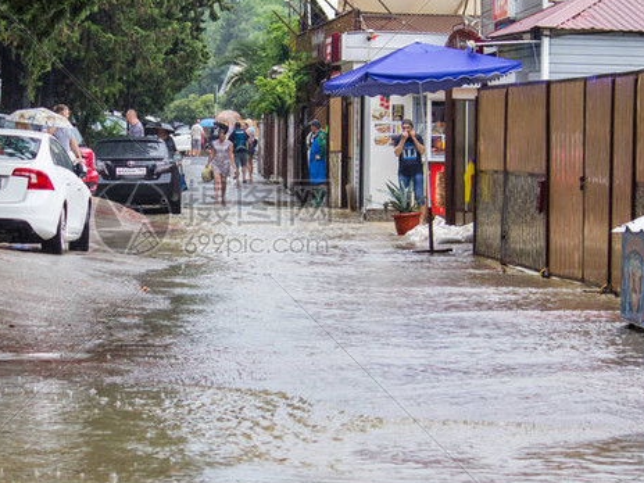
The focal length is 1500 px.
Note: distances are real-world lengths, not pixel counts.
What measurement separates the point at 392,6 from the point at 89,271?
2284 centimetres

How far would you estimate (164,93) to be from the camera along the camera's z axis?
53.2 m

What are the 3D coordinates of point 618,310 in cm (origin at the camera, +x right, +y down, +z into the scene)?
(280, 65, 1451)

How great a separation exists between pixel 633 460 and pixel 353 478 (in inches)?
59.3

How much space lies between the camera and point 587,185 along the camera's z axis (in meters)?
16.7

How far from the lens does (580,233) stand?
1696 centimetres

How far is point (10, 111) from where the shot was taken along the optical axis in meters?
41.2

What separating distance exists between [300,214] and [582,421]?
23690 millimetres

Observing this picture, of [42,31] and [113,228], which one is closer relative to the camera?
[42,31]

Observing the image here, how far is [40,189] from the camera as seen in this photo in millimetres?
18166

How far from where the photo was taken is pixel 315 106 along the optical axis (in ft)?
141

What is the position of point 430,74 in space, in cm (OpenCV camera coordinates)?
(149, -229, 2074)

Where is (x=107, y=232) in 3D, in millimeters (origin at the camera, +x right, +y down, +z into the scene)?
(-3480, -145, 24265)

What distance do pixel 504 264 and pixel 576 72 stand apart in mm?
6200

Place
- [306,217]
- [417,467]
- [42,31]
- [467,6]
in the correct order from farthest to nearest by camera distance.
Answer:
[467,6] > [306,217] > [42,31] > [417,467]

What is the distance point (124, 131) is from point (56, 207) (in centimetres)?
3208

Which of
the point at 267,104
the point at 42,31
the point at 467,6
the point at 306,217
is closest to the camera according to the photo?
the point at 42,31

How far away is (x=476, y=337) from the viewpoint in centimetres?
1236

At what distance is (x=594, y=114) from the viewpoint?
16394 millimetres

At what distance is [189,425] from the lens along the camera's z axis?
8.39 m

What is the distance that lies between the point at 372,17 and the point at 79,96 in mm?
11915

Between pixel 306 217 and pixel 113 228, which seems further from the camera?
pixel 306 217

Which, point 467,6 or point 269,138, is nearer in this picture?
point 467,6
